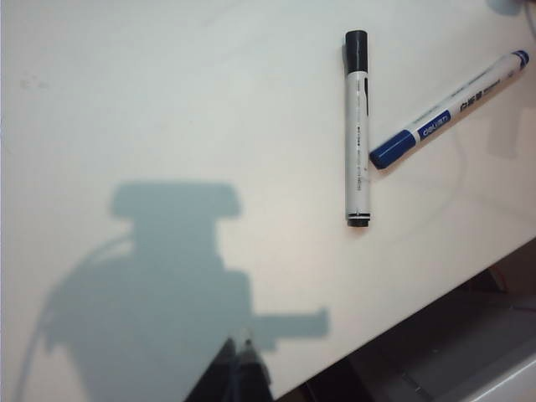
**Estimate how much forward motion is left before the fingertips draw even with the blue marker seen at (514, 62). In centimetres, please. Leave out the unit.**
23.9

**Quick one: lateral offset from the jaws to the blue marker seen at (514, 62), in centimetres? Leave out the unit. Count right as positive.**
18.7

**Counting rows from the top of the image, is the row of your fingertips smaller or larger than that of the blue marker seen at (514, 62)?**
larger

